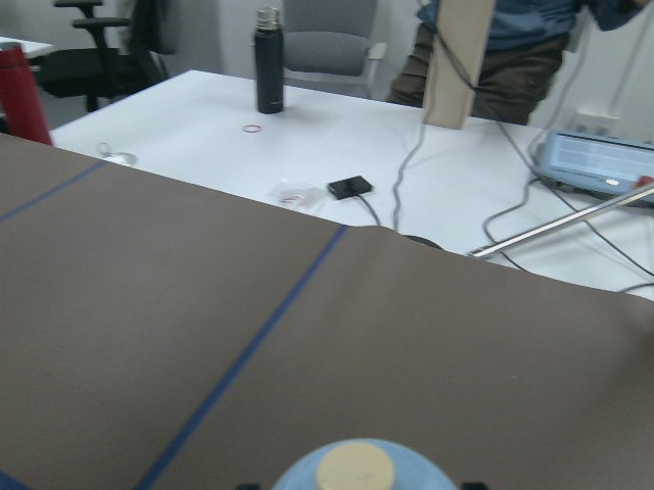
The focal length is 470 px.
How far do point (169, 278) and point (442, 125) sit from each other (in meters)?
0.729

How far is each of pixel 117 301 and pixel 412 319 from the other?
0.276 m

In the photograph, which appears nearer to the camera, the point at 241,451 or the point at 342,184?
the point at 241,451

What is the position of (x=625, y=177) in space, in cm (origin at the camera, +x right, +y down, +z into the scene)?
(48.9, -11.5, 77.3)

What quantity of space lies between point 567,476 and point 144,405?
0.312 metres

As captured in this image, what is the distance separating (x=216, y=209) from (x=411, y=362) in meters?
0.304

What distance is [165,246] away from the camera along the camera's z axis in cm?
51.1

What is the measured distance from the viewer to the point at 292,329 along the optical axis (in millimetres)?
430

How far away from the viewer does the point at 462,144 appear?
37.66 inches

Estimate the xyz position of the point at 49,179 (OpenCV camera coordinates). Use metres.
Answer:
(-0.355, -0.087, 0.606)

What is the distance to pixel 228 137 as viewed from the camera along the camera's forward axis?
950 millimetres

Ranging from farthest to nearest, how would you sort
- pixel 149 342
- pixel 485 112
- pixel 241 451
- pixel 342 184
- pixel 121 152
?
pixel 485 112
pixel 121 152
pixel 342 184
pixel 149 342
pixel 241 451

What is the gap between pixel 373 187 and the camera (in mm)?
808

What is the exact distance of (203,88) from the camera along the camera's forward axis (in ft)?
3.822

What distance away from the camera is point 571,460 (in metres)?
0.341

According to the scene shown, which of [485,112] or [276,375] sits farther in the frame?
[485,112]

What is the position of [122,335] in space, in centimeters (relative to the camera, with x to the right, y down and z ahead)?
(-17.7, 7.7, 41.1)

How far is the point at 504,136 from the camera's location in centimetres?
100.1

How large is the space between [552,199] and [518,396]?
0.508m

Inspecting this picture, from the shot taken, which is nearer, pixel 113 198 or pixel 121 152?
pixel 113 198

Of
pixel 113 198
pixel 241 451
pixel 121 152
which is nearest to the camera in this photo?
pixel 241 451

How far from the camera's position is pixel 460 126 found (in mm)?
1001

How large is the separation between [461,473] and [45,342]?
0.345m
